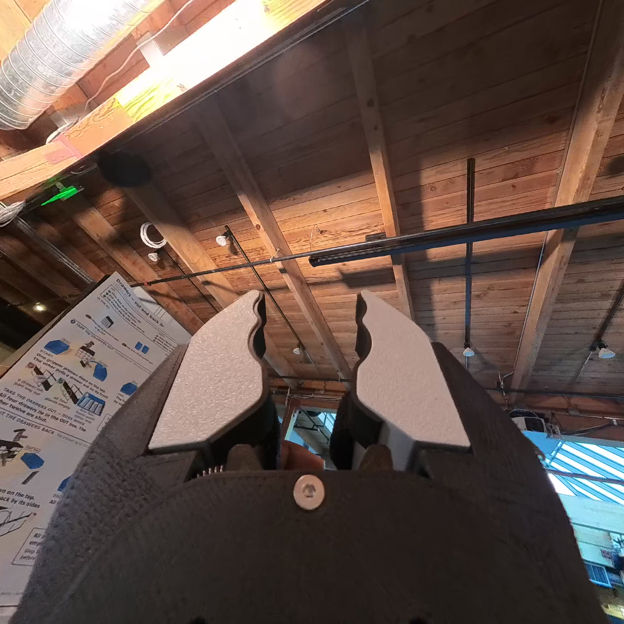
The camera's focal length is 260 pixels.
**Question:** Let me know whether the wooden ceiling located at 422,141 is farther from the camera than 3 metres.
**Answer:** Nope.

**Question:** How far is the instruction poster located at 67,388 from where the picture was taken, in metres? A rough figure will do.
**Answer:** 0.40 metres.

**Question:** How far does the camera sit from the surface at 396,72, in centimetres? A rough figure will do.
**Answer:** 176 centimetres.

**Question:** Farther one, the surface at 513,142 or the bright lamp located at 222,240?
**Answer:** The bright lamp located at 222,240.

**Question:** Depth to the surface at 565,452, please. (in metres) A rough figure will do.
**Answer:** 4.34 metres.

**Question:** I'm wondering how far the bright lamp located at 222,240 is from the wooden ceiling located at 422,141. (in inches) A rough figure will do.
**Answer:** 86 inches.

